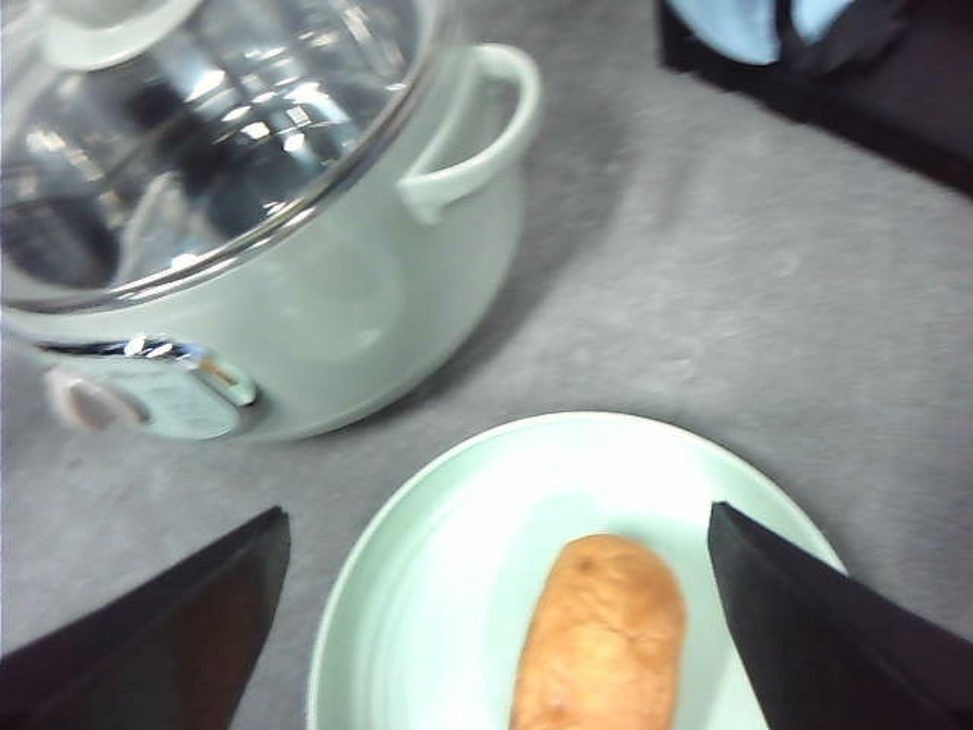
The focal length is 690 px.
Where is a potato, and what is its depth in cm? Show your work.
Position in the image: (601, 641)
Edges: (529, 628), (682, 645)
Apparent size = sqrt((682 - 529)^2 + (645 - 628)^2) = 154 px
Actual size ≈ 4.9 cm
Distance = focal length * actual size / apparent size = 690 * 4.9 / 154 = 22.0 cm
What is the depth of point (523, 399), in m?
0.328
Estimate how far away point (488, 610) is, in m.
0.281
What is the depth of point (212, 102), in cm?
39.3
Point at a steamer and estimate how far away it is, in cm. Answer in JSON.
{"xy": [306, 291], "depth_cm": 24.7}
